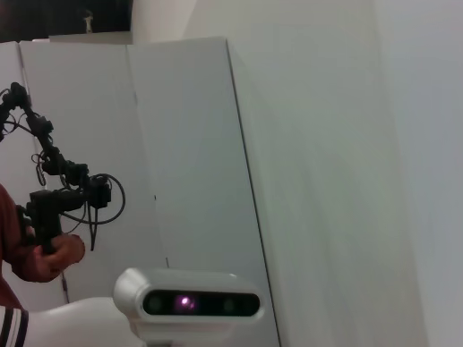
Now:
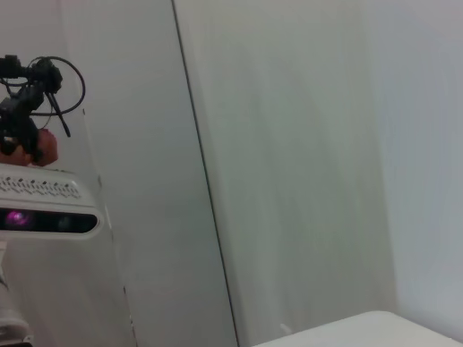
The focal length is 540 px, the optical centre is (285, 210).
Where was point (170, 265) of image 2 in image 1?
[229, 343]
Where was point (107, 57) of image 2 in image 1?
[178, 153]
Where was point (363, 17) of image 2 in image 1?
[398, 150]
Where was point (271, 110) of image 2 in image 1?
[324, 205]
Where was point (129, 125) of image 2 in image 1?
[195, 212]
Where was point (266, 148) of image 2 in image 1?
[319, 239]
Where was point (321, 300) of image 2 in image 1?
out of view
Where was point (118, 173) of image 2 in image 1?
[184, 256]
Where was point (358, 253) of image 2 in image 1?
[406, 346]
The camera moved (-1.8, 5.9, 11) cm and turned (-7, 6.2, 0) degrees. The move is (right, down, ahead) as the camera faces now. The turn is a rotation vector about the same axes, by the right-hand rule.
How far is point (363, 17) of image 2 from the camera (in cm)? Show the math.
Same point in image 1: (398, 150)
Lens distortion: small
Corrected for the turn = (398, 150) rotated by (7, -6.2, 0) degrees = (340, 83)
Disparity in y = 83 − 17 = 66 px
Pixels from centre = 83 − 210 = -127 px
Depth = (focal length × move down − pixels from centre × move ahead) ÷ disparity = (540 × 5.9 − (-127) × 11) ÷ 66 = (3186 − (-1397)) ÷ 66 = 4583 ÷ 66 = 69.4 cm
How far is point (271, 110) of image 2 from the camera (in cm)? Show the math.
Same point in image 1: (324, 205)
Lens distortion: small
Corrected for the turn = (324, 205) rotated by (7, -6.2, 0) degrees = (266, 139)
Disparity in y = 139 − 110 = 29 px
Pixels from centre = 139 − 210 = -71 px
Depth = (focal length × move down − pixels from centre × move ahead) ÷ disparity = (540 × 5.9 − (-71) × 11) ÷ 29 = (3186 − (-781)) ÷ 29 = 3967 ÷ 29 = 136.8 cm
